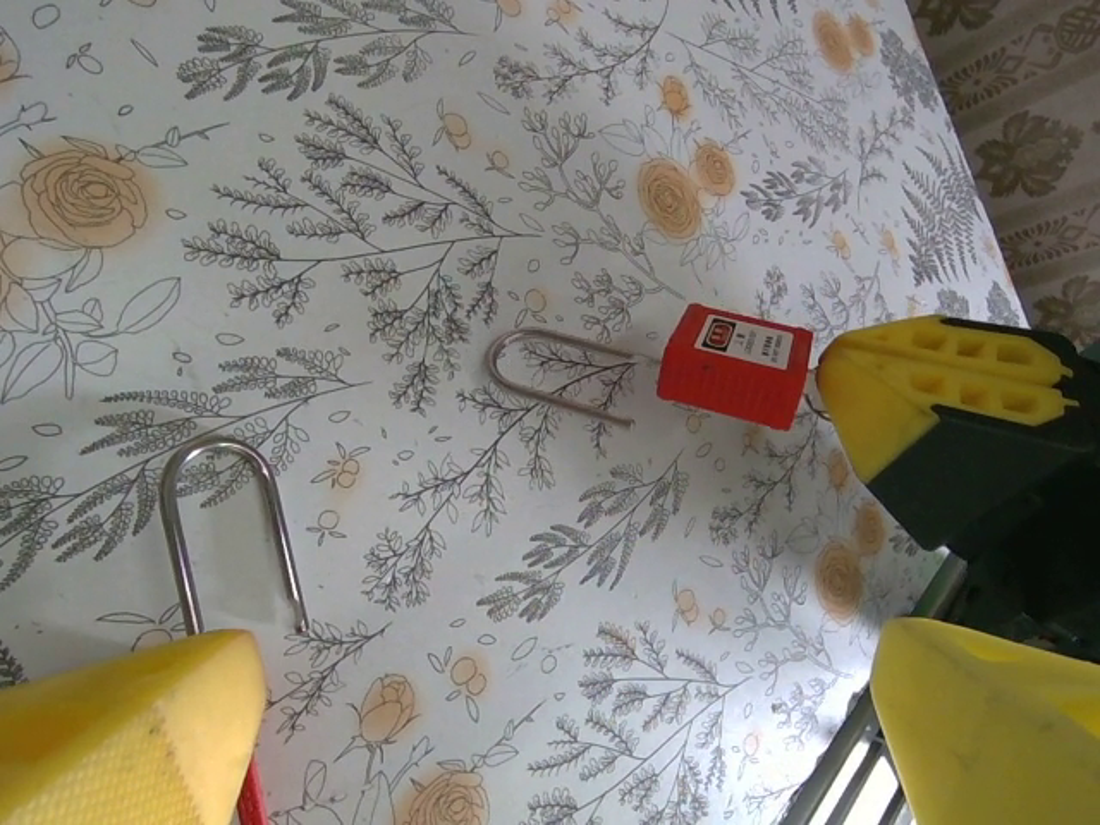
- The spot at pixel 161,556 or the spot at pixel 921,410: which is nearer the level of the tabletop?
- The spot at pixel 161,556.
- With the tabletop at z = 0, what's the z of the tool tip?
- 118mm.
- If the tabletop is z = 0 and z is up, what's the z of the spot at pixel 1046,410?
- 129mm.
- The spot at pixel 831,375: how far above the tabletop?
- 79mm.
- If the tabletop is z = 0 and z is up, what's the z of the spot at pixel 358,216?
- 0mm.
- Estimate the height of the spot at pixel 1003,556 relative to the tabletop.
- 105mm.
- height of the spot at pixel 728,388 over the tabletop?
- 59mm.
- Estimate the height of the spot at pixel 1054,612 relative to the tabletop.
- 121mm.
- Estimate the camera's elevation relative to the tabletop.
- 198mm.
